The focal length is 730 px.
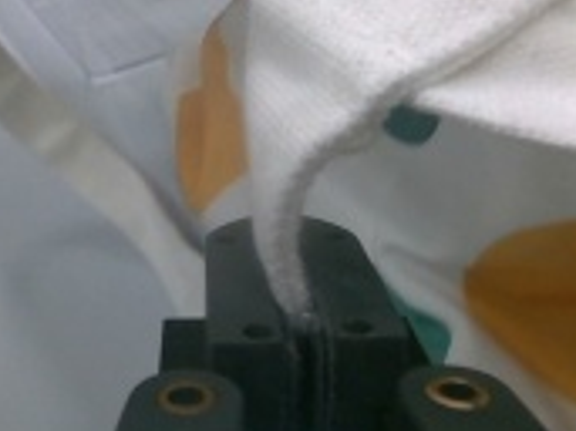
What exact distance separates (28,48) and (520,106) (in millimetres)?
372

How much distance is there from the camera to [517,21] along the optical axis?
0.07 meters

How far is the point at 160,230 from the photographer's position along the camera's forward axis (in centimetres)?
25.0

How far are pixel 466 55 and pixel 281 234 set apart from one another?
0.03 meters

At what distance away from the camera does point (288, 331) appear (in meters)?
0.09

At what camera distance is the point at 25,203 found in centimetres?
30.1

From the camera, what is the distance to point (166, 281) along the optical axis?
256 mm

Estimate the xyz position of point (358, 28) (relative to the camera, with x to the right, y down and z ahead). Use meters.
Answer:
(0.007, -0.019, 0.077)

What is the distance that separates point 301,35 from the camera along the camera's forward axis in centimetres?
8.0

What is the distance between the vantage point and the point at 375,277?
3.71 inches

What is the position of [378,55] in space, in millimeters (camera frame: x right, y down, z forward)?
(9, -16, 75)

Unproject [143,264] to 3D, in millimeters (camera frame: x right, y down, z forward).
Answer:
(-56, 19, 274)

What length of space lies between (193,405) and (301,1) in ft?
0.14

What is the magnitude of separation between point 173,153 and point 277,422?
0.25 m

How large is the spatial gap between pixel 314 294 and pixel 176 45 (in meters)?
0.32

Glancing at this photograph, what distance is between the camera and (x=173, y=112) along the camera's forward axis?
34.1 centimetres

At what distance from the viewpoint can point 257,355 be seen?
0.08 meters

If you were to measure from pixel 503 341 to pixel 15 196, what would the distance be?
205 millimetres
